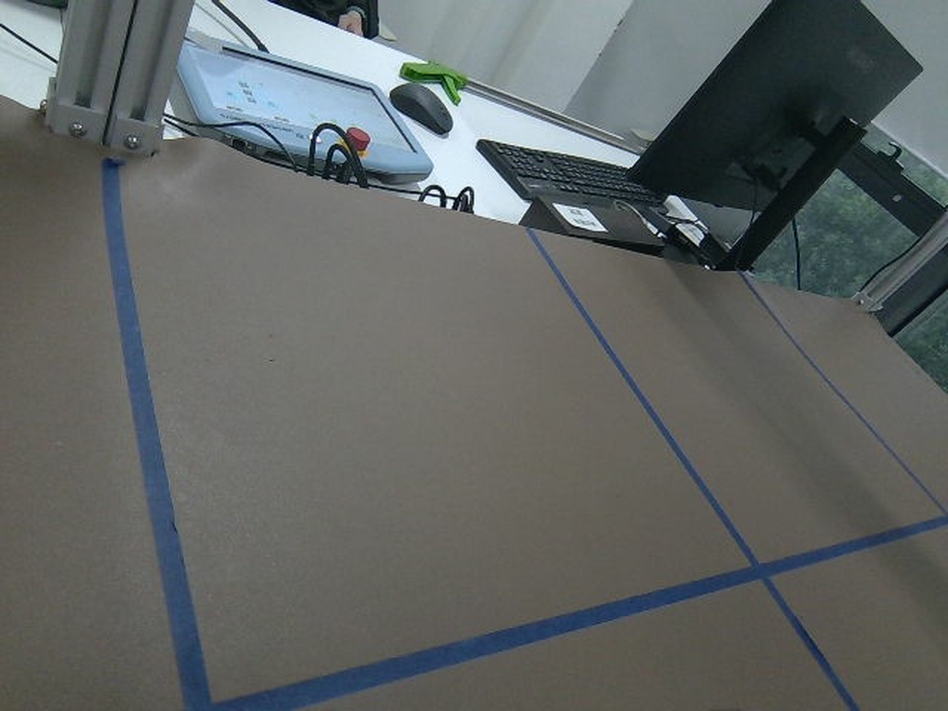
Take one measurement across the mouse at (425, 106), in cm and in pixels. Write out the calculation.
Physical size: about 10.4 cm
Opposite edges: (394, 88), (453, 123)
Size in pixels = sqrt((453 - 394)^2 + (123 - 88)^2) = 69 px
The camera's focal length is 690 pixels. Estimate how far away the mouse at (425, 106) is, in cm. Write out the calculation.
Distance from the camera = focal length * physical size / size in pixels = 690 * 10.4 / 69 = 104.0 cm
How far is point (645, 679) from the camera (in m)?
0.374
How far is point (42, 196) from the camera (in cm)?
40.2
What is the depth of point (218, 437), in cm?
34.6
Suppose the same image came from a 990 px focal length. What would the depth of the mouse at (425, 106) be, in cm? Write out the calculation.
Distance from the camera = focal length * physical size / size in pixels = 990 * 10.4 / 69 = 149.2 cm
